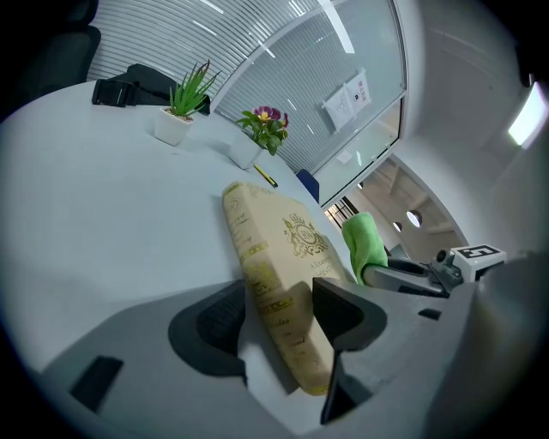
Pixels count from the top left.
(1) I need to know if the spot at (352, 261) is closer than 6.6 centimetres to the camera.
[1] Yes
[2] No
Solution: 2
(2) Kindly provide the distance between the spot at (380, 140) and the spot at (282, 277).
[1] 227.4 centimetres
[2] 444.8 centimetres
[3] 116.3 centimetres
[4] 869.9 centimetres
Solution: 1
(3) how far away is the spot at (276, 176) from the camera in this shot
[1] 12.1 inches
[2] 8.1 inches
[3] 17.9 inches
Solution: 3
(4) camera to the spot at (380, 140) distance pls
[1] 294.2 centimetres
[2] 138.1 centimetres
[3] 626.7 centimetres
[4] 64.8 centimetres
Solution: 2
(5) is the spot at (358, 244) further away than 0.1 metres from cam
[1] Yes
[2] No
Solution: 1
